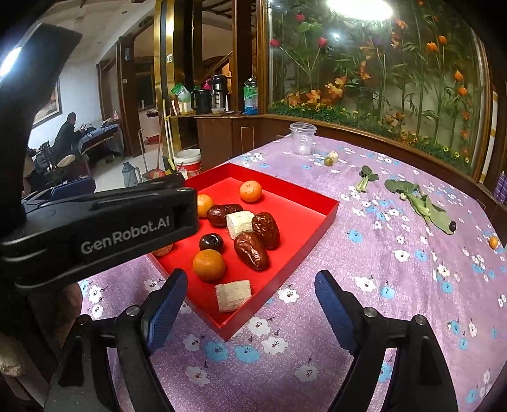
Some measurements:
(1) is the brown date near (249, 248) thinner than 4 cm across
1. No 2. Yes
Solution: 2
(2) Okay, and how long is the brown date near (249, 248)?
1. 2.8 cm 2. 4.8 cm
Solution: 2
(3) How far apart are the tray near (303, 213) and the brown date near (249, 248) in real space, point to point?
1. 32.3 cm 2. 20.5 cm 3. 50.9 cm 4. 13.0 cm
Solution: 4
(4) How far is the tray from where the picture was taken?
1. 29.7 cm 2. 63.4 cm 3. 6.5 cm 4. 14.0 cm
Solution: 1
